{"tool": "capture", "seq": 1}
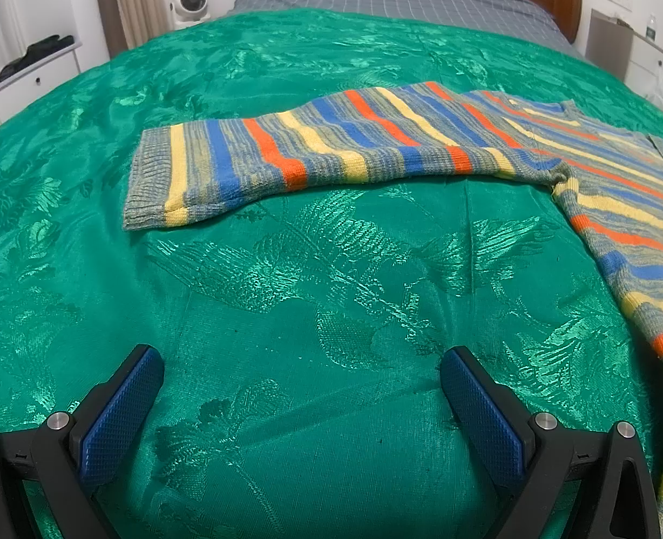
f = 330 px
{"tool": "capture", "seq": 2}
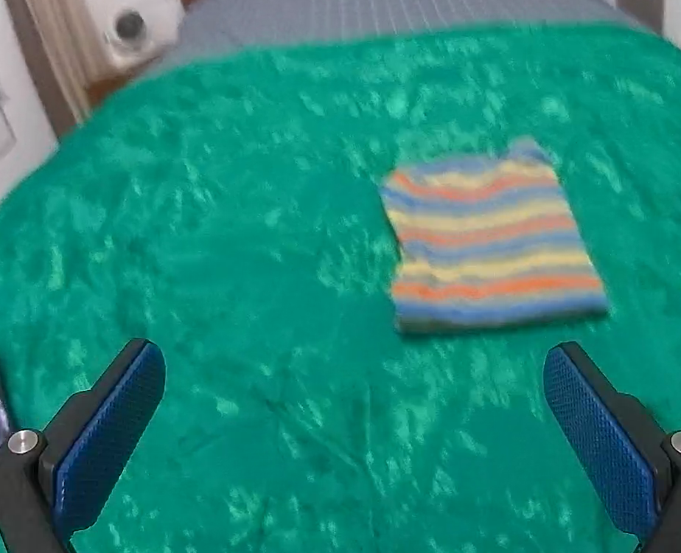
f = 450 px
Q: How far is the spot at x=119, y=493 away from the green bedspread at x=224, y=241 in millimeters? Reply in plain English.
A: Approximately 311 mm.
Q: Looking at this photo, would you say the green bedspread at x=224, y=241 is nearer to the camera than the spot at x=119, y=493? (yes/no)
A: no
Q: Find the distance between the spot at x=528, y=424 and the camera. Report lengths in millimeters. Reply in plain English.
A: Close to 300 mm.
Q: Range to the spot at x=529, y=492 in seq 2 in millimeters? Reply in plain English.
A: Depth: 264 mm.
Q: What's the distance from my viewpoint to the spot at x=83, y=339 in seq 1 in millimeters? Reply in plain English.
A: It's roughly 91 mm from the lens.
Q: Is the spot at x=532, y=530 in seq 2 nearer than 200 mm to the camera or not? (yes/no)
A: no
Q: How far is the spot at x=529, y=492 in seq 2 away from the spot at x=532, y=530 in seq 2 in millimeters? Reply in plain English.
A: About 28 mm apart.
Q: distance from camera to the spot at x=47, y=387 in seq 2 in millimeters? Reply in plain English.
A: Roughly 394 mm.
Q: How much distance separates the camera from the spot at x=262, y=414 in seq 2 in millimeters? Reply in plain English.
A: About 350 mm from the camera.
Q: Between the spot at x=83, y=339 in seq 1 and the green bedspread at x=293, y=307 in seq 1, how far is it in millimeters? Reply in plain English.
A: Straight line: 77 mm.
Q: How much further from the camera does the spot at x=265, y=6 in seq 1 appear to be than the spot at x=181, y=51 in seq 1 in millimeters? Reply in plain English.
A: 589 mm.
